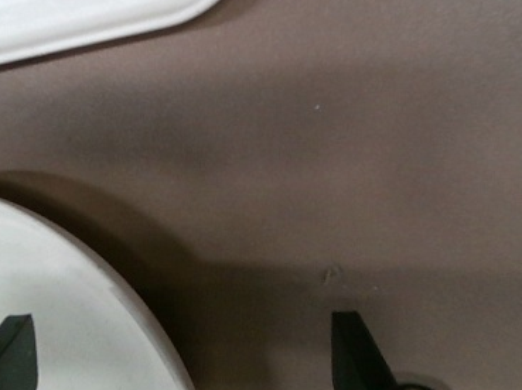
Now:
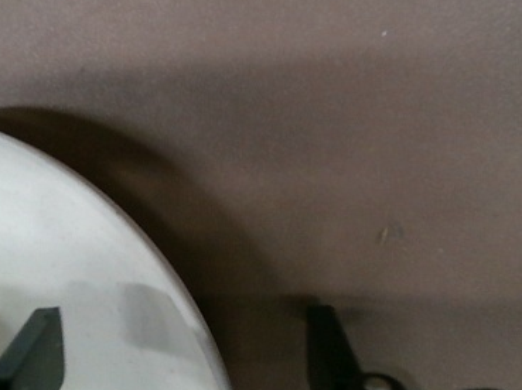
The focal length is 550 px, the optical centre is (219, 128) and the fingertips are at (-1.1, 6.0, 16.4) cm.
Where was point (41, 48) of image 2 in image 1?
[34, 121]
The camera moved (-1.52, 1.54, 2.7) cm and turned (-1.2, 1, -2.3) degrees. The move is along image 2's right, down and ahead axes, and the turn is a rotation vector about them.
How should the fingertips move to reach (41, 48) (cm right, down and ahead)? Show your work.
Match in image 1: (34, 121)
Lens distortion: small
Corrected for the turn = (34, 121) rotated by (1.2, -1, 2.3) degrees = (24, 102)
Shift in y = 102 − 48 = 54 px
Pixels from centre = 102 − 128 = -26 px
Depth = (focal length × move down − pixels from centre × move ahead) / shift = (550 × 1.54 − (-26) × 2.7) / 54 = (847 − (-70.2)) / 54 = 917.2 / 54 = 17.0 cm
Right of the camera = (x − centre x) × depth / focal length = (41 − 219) × 17.0 / 550 = -5.5 cm
Down from the camera = (y − centre y) × depth / focal length = (48 − 128) × 17.0 / 550 = -2.5 cm
From the fingertips = (right, down, depth) − fingertips = (-5.5, -2.5, 17.0) − (-1.1, 6.0, 16.4) = (-4.4, -8.5, 0.6) cm
Is that point where the fingertips would close? no
